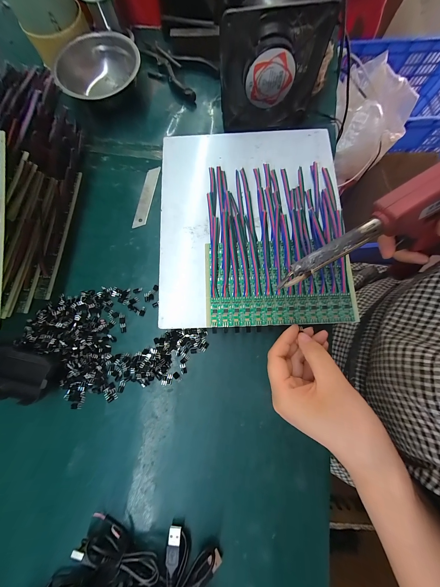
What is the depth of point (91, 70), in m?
0.295
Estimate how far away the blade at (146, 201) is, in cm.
29.5
